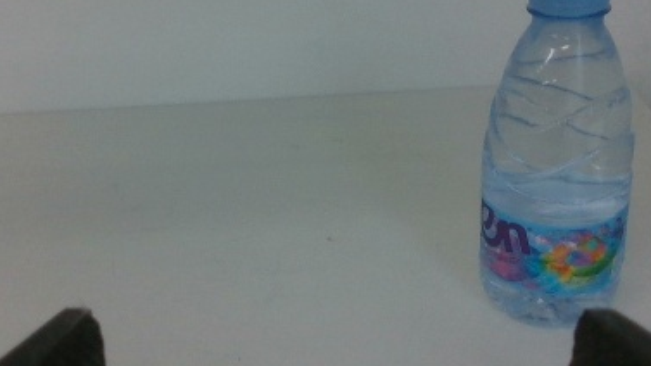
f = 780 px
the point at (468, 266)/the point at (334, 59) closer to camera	the point at (468, 266)
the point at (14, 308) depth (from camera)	426 mm
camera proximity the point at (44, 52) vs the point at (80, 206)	the point at (80, 206)
